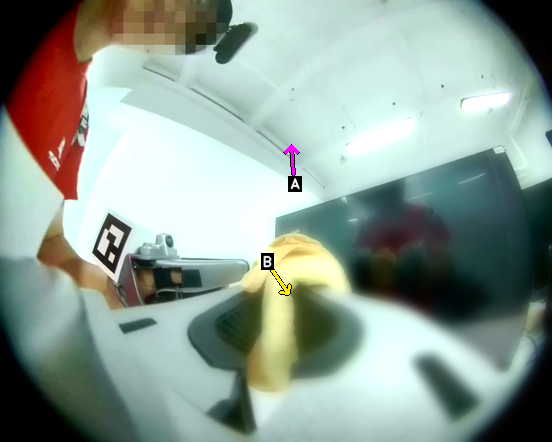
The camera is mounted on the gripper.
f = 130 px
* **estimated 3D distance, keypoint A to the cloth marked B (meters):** 3.3
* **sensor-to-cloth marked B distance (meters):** 0.1
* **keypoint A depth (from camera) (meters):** 2.9
